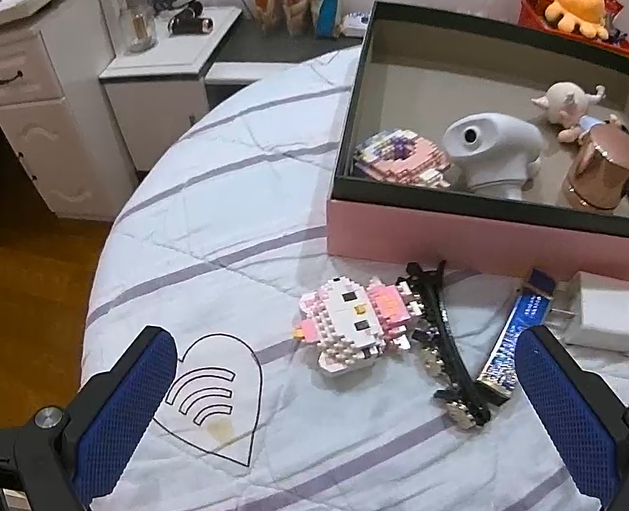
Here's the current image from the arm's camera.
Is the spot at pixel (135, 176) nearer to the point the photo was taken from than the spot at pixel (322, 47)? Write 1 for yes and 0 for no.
0
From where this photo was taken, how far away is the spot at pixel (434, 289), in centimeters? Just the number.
21.0
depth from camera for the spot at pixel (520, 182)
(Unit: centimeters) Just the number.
21.9
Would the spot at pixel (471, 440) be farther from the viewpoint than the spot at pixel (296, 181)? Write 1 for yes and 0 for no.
0
